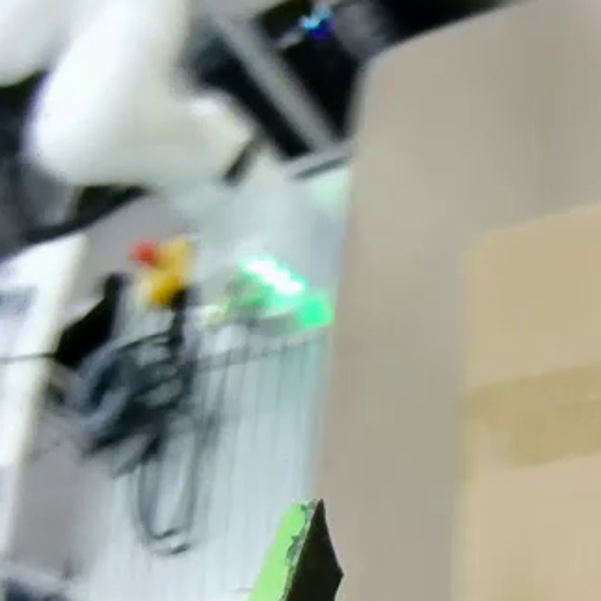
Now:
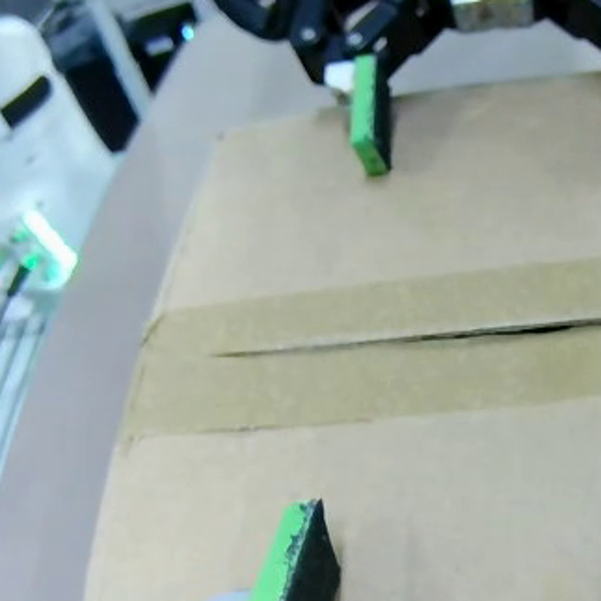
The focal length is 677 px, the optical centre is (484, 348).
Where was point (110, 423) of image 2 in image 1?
[394, 450]
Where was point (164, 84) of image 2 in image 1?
[353, 144]
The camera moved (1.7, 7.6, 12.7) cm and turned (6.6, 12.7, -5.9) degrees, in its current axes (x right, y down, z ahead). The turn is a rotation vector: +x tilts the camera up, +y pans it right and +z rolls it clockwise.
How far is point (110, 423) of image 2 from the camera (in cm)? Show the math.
In image 1: (394, 450)
Lens distortion: too large to triangulate
Depth ≈ 31.4 cm
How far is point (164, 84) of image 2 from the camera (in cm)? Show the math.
In image 1: (353, 144)
Lens distortion: too large to triangulate
Depth ≈ 51.2 cm
